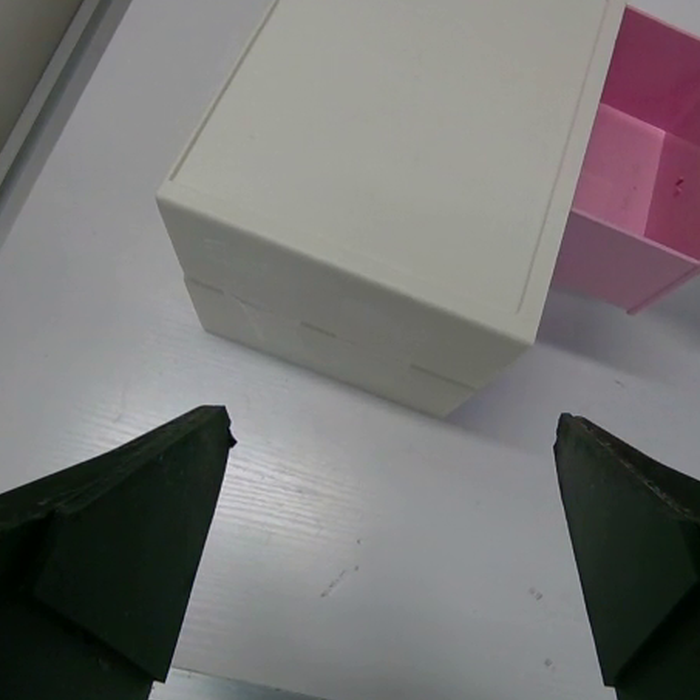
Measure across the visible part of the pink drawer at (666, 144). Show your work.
True span ≈ 15.8 cm
Edge pixels: (622, 306), (696, 37)
Span in pixels = √((696 - 622)² + (306 - 37)²) = 279 px
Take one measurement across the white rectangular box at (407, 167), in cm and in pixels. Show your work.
True span ≈ 16.6 cm
Edge pixels: (207, 113), (568, 211)
Span in pixels = √((568 - 207)² + (211 - 113)²) = 374 px
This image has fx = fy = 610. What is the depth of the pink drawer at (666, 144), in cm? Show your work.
Depth = focal length × true span / span in pixels = 610 × 15.8 / 279 = 34.5 cm
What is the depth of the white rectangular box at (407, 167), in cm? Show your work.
Depth = focal length × true span / span in pixels = 610 × 16.6 / 374 = 27.1 cm
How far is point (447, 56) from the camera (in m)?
0.294
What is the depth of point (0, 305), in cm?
37.4
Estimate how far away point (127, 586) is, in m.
0.099
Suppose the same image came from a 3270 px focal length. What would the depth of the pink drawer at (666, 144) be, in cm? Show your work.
Depth = focal length × true span / span in pixels = 3270 × 15.8 / 279 = 185.2 cm
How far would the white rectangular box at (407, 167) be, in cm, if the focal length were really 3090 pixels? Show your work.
Depth = focal length × true span / span in pixels = 3090 × 16.6 / 374 = 137.1 cm
